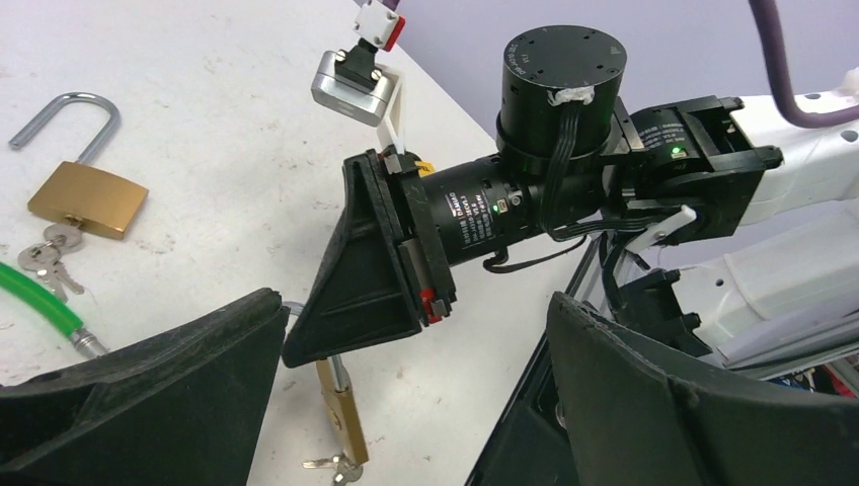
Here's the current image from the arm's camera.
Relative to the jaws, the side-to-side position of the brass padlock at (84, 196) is 236 mm to the left.
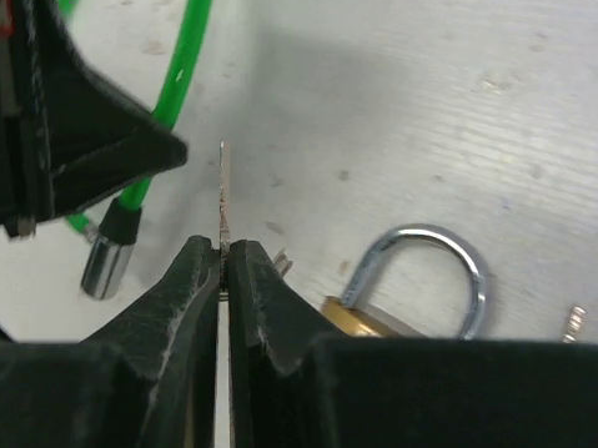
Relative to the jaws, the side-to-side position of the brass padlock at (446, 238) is 89 mm to the right.
